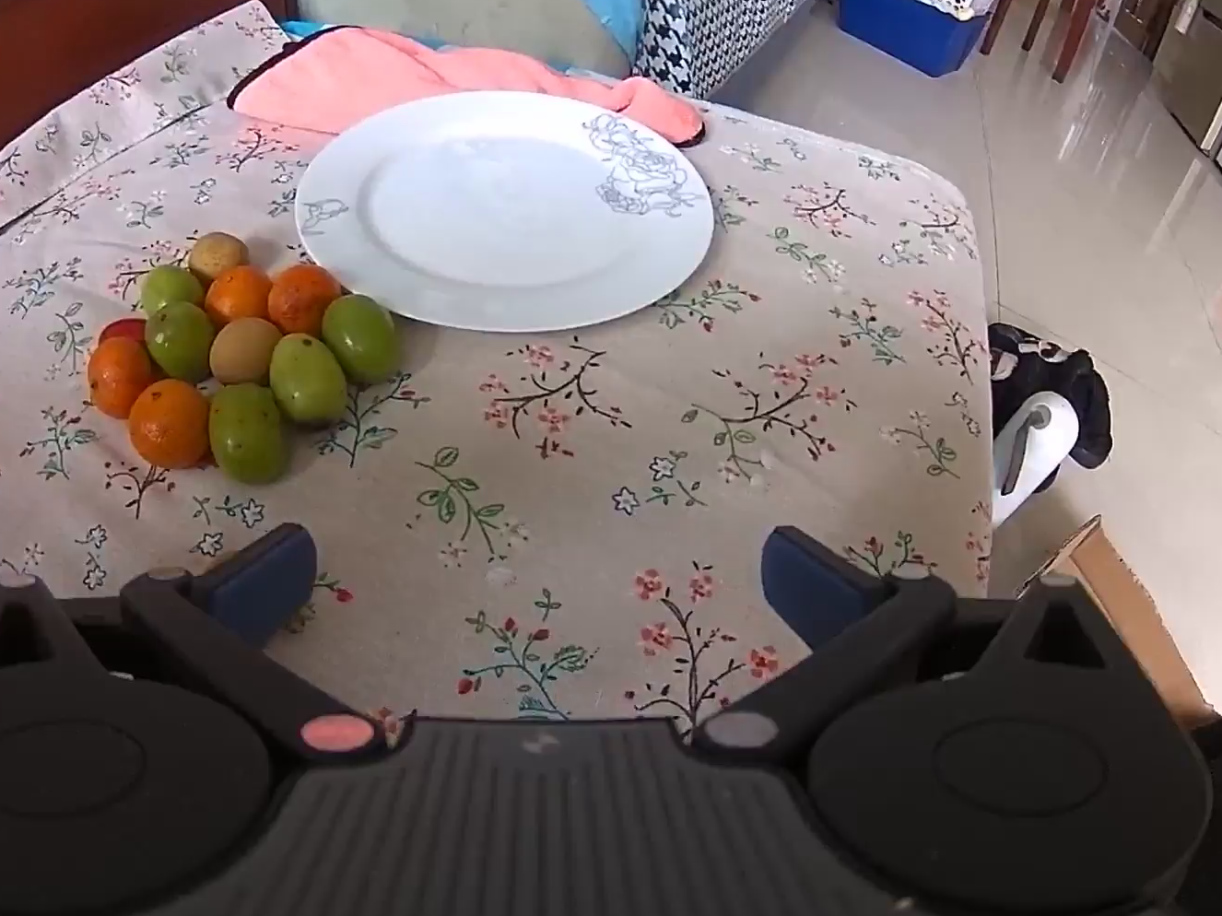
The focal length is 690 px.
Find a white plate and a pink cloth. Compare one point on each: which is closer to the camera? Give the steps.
White plate: at (473, 209), depth ≈ 33.3 cm
Pink cloth: at (329, 80), depth ≈ 39.2 cm
Comparison: 33.3 < 39.2
Answer: white plate
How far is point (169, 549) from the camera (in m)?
0.208
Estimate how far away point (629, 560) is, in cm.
22.0
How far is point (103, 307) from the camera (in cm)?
28.2
